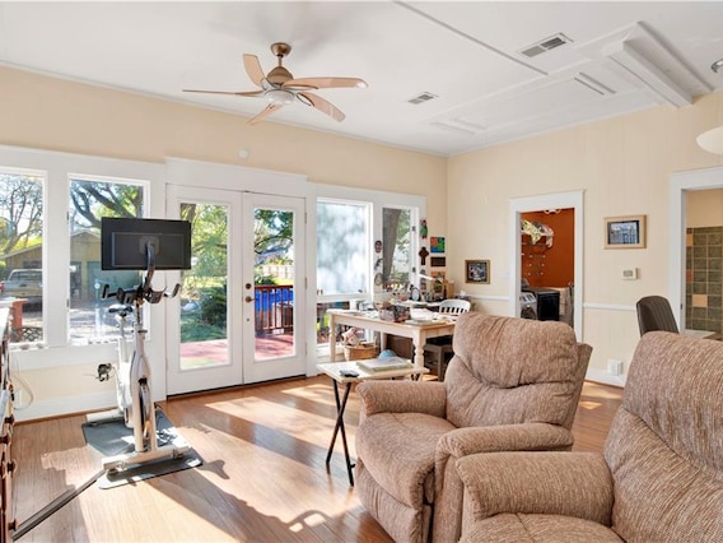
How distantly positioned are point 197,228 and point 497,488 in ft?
12.1

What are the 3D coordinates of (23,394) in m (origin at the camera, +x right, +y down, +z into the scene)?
(-2.72, 0.99, 3.45)

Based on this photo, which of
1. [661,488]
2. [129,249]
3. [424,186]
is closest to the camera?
[661,488]

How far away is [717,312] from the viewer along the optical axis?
211 inches

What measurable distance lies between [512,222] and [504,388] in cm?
378

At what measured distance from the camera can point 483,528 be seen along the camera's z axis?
141cm

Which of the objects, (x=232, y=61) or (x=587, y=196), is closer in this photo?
(x=232, y=61)

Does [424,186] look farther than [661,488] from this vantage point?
Yes

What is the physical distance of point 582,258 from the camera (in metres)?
5.00

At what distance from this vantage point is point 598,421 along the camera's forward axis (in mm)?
3721

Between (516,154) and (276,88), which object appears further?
(516,154)

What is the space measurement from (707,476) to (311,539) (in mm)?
1626

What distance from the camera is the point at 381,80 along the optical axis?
381cm

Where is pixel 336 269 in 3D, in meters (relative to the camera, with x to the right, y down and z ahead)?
(-0.31, -0.02, 5.45)

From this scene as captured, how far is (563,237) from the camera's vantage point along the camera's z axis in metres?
7.92

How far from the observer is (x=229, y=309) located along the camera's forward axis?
176 inches

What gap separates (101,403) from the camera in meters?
3.80

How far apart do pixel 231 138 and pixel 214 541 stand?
3626mm

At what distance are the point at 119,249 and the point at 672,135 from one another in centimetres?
492

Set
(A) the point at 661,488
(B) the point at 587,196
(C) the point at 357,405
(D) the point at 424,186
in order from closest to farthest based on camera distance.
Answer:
(A) the point at 661,488 < (C) the point at 357,405 < (B) the point at 587,196 < (D) the point at 424,186

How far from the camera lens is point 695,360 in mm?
1475

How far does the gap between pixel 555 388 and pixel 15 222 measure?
4039 millimetres

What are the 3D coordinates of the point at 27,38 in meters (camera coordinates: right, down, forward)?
(-2.32, -1.61, 2.98)
